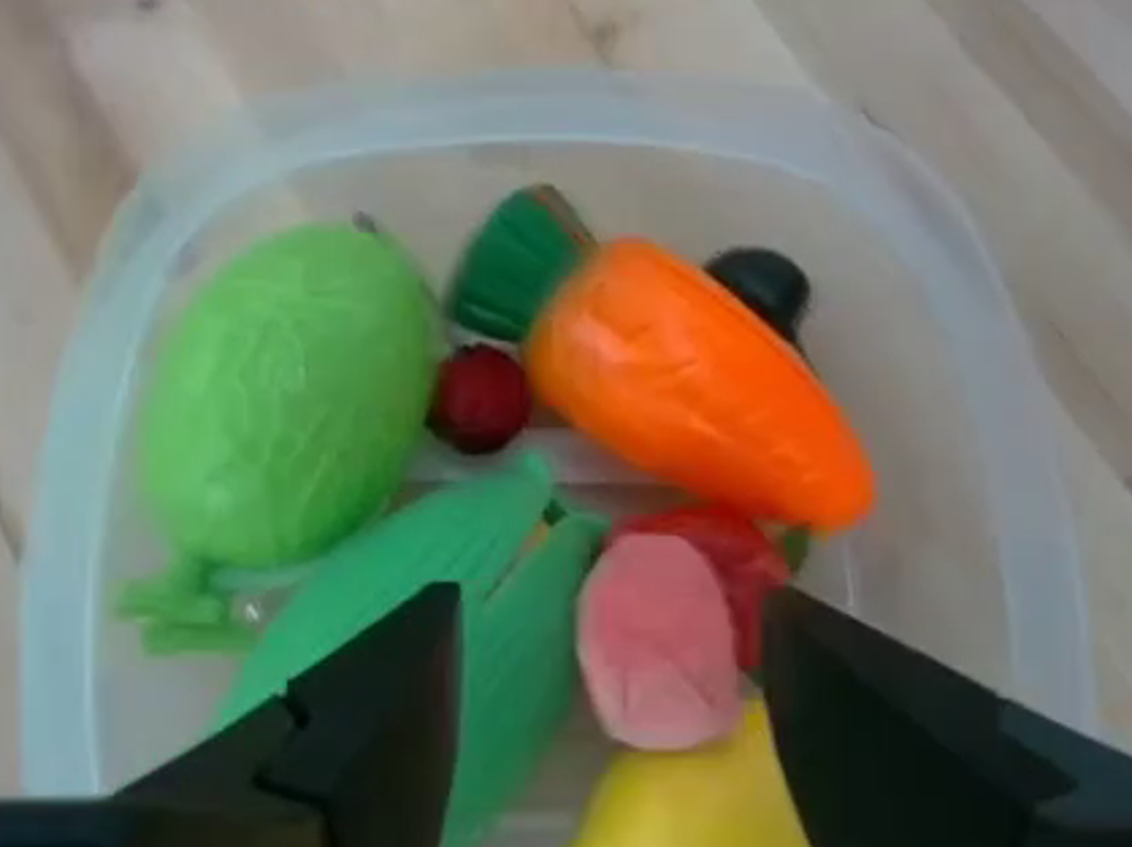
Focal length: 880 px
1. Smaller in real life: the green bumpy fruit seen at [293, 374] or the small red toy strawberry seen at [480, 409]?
the small red toy strawberry
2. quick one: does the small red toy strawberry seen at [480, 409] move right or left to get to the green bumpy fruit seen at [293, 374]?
left
